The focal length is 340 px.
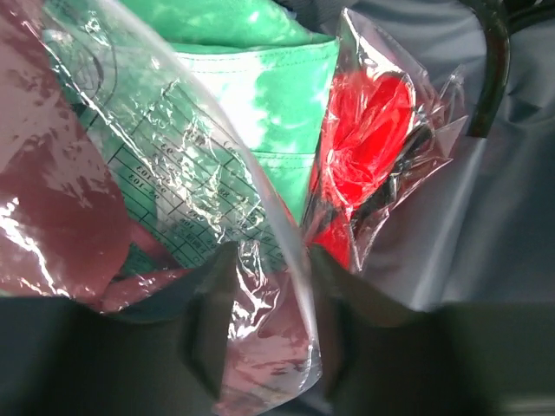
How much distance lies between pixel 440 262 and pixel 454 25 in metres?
0.186

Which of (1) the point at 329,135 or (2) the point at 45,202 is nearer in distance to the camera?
(2) the point at 45,202

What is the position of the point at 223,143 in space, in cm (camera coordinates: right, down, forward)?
(-2.4, -2.8, 14.7)

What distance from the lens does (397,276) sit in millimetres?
311

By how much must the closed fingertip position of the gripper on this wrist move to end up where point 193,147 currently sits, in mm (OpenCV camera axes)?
(-33, -44, -5)

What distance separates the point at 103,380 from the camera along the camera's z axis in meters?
0.043

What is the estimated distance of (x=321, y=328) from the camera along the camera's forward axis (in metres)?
0.105

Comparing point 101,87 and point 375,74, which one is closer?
point 101,87

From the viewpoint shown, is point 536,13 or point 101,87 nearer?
point 101,87

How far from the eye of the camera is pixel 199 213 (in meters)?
0.153

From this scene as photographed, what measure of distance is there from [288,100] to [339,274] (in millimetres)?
131

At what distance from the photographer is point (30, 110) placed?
11.8 centimetres

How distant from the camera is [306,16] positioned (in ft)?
0.708

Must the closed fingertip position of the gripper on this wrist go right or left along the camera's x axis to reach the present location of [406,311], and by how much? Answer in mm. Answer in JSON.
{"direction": "right", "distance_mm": 31}

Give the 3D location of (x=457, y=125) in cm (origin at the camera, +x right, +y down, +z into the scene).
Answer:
(14.0, -6.5, 26.4)

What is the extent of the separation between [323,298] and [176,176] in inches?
3.28

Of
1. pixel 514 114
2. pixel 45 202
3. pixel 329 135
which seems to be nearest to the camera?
pixel 45 202

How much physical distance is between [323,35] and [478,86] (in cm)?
13.5

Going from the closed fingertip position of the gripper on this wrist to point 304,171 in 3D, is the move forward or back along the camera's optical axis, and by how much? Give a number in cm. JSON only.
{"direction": "forward", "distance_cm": 8.4}

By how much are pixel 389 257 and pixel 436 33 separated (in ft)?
0.618

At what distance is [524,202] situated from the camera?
27.8 cm

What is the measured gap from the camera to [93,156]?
0.130 meters

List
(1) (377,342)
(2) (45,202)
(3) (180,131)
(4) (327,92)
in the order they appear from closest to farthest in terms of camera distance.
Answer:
(1) (377,342)
(2) (45,202)
(3) (180,131)
(4) (327,92)

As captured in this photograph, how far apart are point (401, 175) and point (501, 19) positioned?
12.9cm

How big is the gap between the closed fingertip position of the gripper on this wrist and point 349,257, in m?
0.168

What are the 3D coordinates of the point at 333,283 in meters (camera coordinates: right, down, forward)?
(0.015, 0.021, 0.095)

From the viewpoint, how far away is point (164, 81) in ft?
0.453
